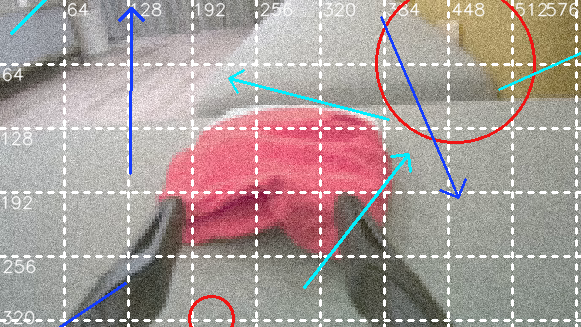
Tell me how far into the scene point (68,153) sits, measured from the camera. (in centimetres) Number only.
41.8

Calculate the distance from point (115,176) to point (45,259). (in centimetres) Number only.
11.1

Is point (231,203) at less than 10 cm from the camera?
Nope.

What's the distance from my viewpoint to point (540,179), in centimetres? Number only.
29.1

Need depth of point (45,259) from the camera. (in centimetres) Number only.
25.3

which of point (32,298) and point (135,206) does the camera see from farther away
point (135,206)

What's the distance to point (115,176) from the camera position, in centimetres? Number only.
34.6

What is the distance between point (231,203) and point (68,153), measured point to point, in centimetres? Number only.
29.3

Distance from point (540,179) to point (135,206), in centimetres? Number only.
31.6

